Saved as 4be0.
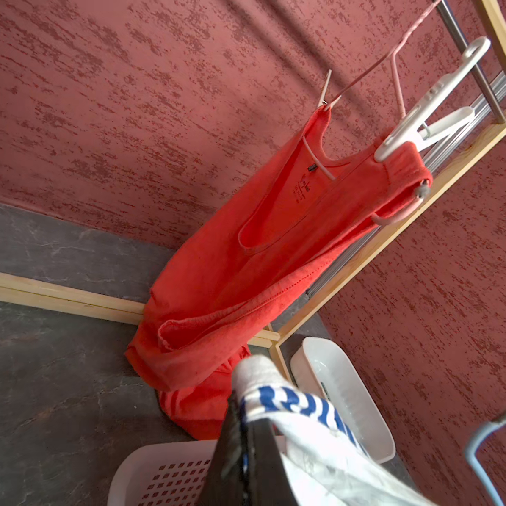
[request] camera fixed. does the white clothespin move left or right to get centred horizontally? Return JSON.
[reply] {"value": "left"}
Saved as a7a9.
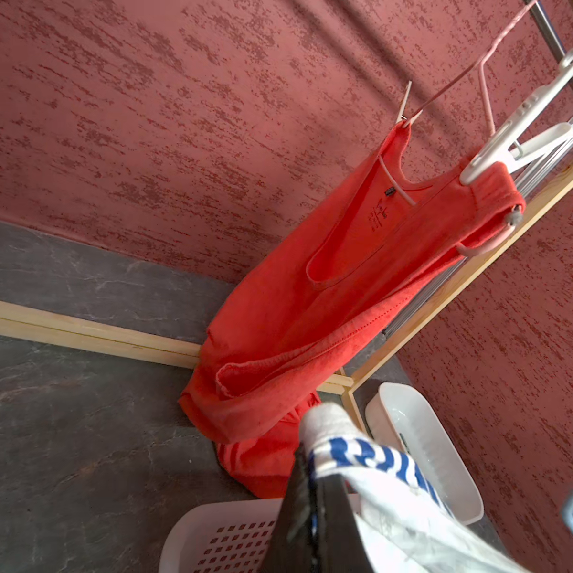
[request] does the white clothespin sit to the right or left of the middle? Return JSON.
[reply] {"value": "right"}
